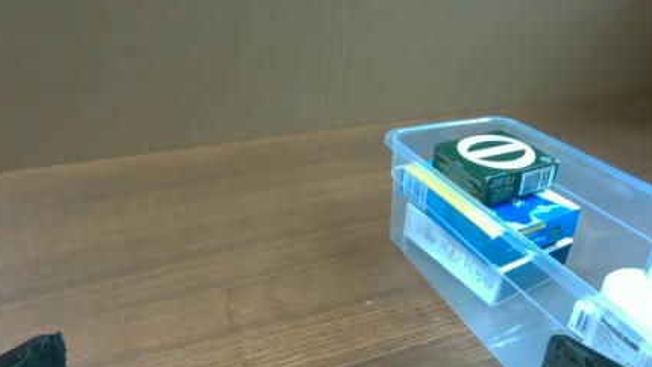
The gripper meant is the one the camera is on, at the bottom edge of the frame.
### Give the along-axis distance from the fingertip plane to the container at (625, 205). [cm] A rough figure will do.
Roughly 23 cm

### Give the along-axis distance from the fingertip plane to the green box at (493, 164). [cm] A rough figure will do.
Roughly 25 cm

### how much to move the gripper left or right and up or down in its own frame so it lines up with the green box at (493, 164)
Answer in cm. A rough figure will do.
Right by 13 cm, then down by 7 cm

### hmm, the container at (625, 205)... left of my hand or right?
Right

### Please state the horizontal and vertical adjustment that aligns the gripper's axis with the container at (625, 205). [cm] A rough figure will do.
Right by 22 cm, then down by 9 cm

